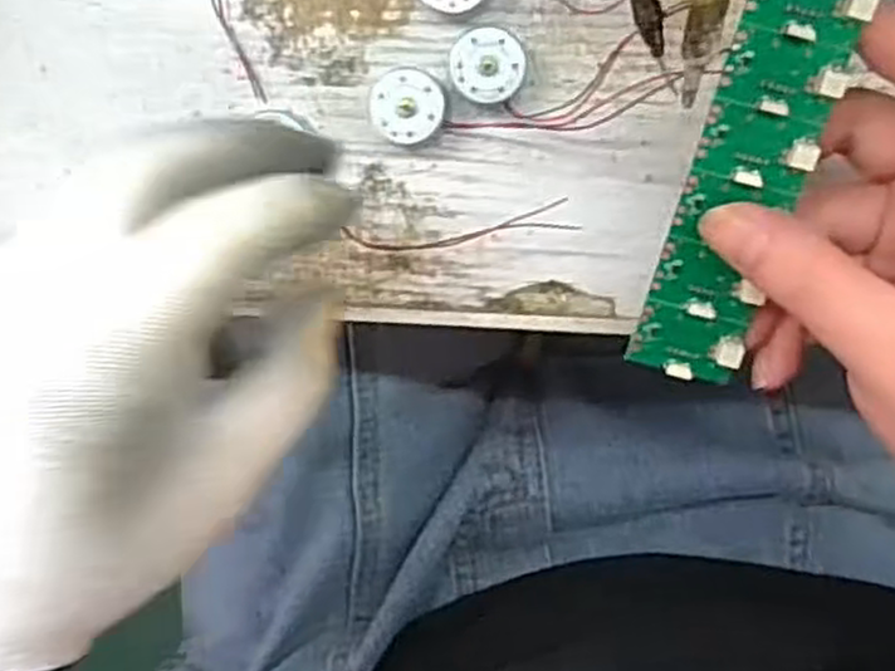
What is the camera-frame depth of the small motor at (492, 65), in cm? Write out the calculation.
Edges: (447, 64), (527, 64)
Actual size across the line of sight ≈ 2.5 cm
Apparent size = 527 − 447 = 80 px
Focal length ≈ 930 px
Depth = focal length × actual size ÷ apparent size = 930 × 2.5 ÷ 80 = 29.1 cm
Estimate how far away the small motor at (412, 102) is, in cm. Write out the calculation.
Edges: (368, 106), (448, 106)
Actual size across the line of sight ≈ 2.5 cm
Apparent size = 448 − 368 = 80 px
Depth = focal length × actual size ÷ apparent size = 930 × 2.5 ÷ 80 = 29.1 cm
